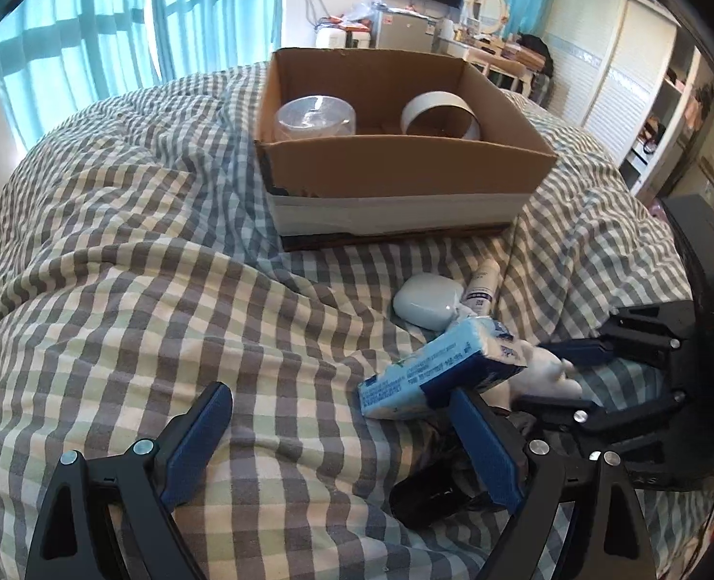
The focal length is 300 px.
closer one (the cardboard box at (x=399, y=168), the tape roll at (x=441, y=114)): the cardboard box
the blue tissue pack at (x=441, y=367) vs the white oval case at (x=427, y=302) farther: the white oval case
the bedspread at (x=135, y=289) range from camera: 0.114 m
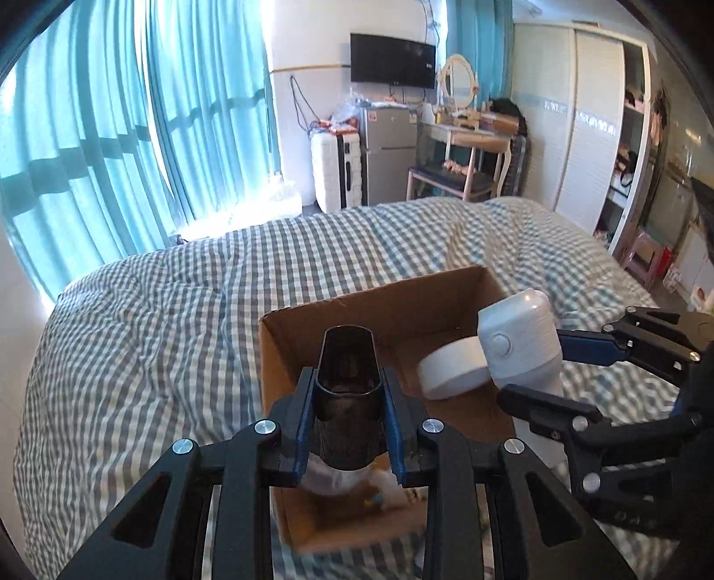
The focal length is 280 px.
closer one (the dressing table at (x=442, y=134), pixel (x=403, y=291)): pixel (x=403, y=291)
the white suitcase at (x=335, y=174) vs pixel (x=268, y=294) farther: the white suitcase at (x=335, y=174)
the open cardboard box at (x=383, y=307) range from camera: 0.251 m
